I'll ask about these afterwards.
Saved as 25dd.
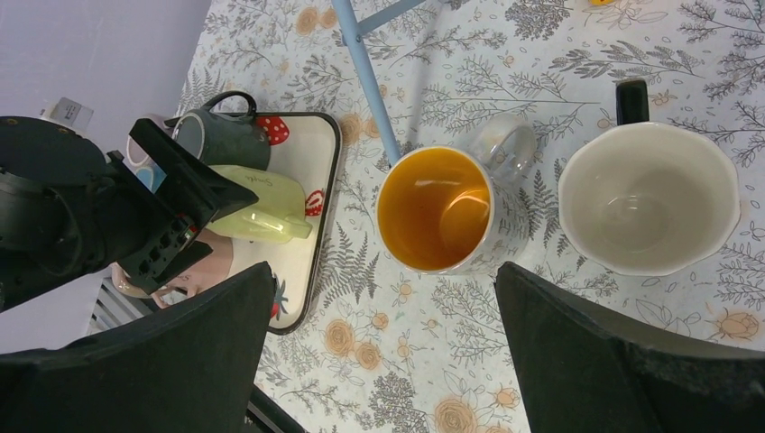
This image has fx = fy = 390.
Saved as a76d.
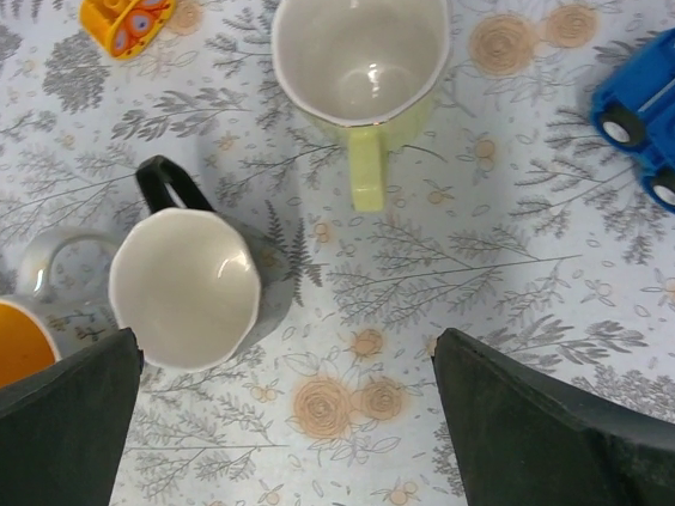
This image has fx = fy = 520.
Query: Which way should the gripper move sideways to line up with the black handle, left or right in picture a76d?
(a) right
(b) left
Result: (b)
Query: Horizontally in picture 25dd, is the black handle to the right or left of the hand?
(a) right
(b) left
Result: (a)
